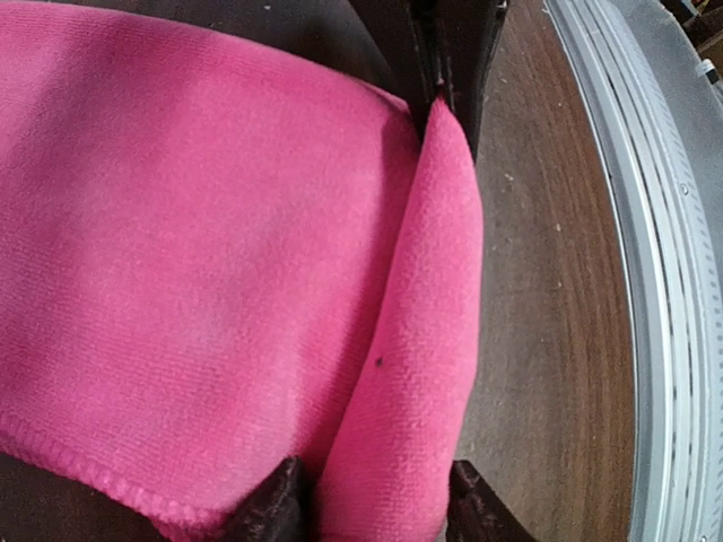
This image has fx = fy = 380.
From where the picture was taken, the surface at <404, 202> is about 0.12 m away.
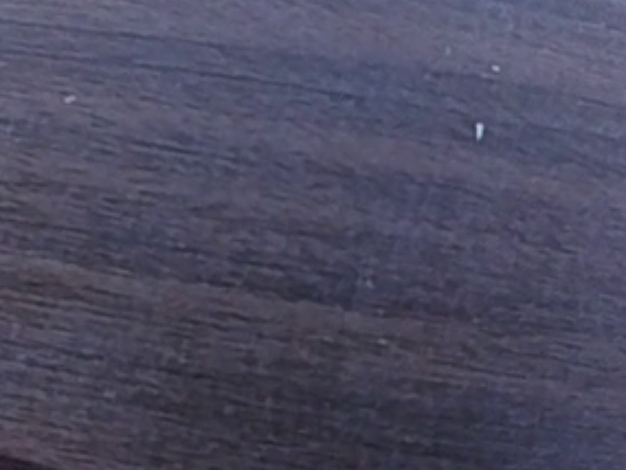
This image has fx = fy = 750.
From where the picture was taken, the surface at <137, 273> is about 0.11 m away.
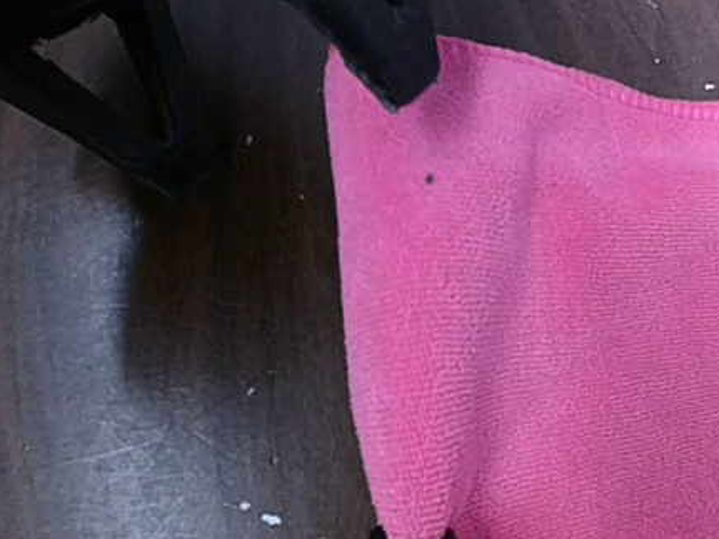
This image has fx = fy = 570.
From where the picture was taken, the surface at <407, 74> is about 0.09 m away.
